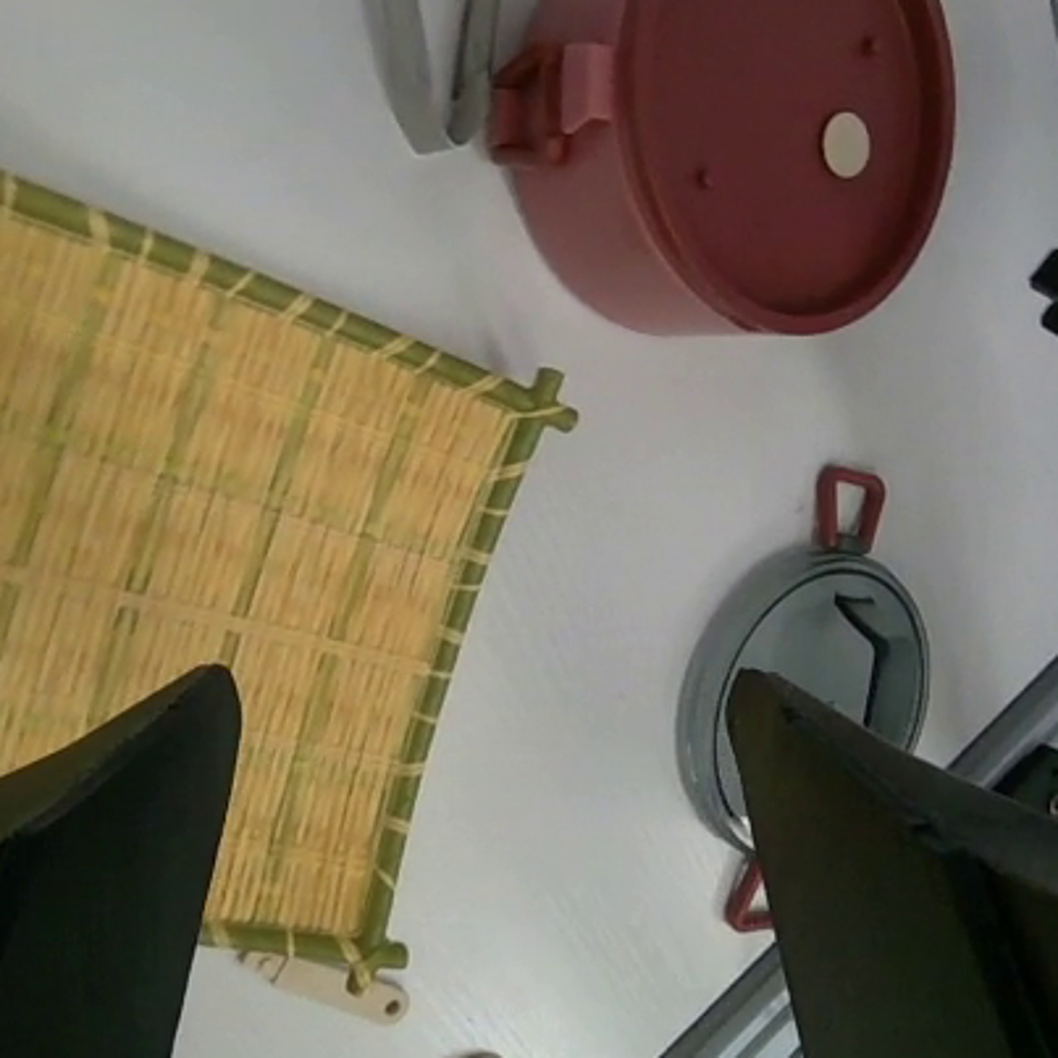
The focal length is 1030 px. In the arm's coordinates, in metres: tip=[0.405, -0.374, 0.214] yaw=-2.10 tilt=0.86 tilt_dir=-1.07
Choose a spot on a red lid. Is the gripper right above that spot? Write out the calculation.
Red lid: at (781, 38)
Spot straight below the gripper: (169, 527)
Offset right in the image ≈ 0.179 m
Offset up in the image ≈ 0.156 m
Image right, in the arm's axes = (cos(yaw), sin(yaw)) = (cos(-2.10), sin(-2.10)) = (-0.505, -0.863)
Image up, in the arm's axes = (-sin(yaw), cos(yaw)) = (0.863, -0.505)
Move = offset right * image right + offset up * image up = 0.179 * (-0.505, -0.863) + 0.156 * (0.863, -0.505) = (0.044, -0.233) m
New position = tip + move = (0.405, -0.374) + (0.044, -0.233) = (0.449, -0.607) m
Length of the move = sqrt(0.044^2 + (-0.233)^2) = 0.237 m
Lined up (within 0.02 m)? 0.237 >= 0.02, so no
